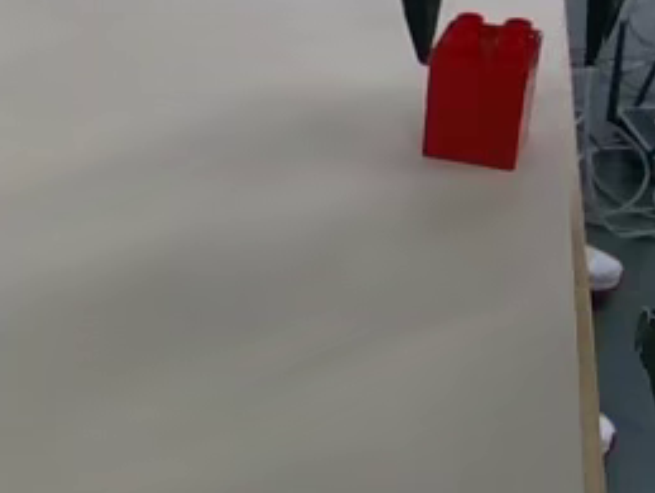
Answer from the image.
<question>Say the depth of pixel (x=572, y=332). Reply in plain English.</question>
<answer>About 27.3 cm from the camera.</answer>
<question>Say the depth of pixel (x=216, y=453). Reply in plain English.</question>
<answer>About 23.1 cm from the camera.</answer>
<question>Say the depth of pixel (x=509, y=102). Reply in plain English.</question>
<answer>About 33.1 cm from the camera.</answer>
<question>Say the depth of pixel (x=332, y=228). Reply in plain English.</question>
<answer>About 31.2 cm from the camera.</answer>
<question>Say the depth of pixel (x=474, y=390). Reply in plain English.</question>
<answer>About 25.2 cm from the camera.</answer>
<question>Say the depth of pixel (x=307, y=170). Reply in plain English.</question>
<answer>About 34.0 cm from the camera.</answer>
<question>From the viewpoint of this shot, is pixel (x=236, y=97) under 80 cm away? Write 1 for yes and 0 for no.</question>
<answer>1</answer>
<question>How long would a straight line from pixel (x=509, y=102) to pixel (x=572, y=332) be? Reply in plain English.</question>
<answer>roughly 9.1 cm</answer>
